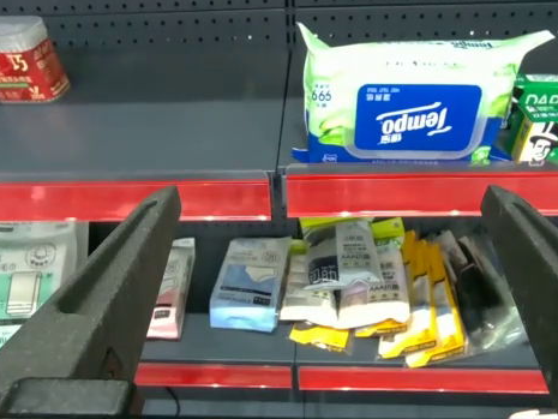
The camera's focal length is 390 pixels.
### Does point (484, 371) lie farther from the camera than the back tub seen at (13, 63)? True or false?
true

### Point (239, 263) further away than point (30, 333)? True or false?
true

### Which has the larger depth value, point (71, 145) or point (366, 24)?
point (366, 24)

